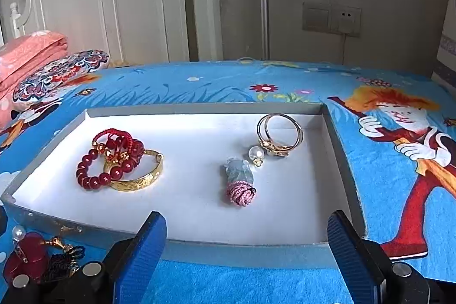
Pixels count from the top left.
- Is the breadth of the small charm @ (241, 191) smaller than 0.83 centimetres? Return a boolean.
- False
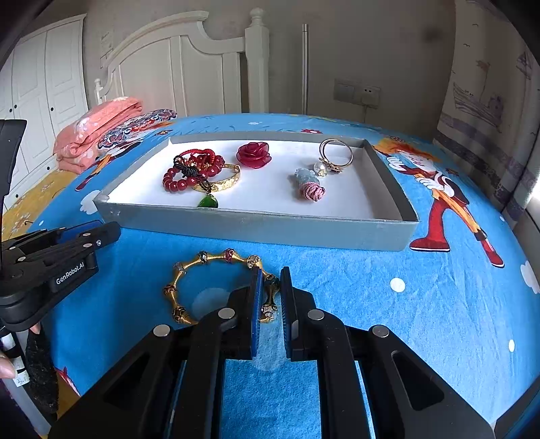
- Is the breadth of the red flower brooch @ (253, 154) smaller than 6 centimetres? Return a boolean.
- True
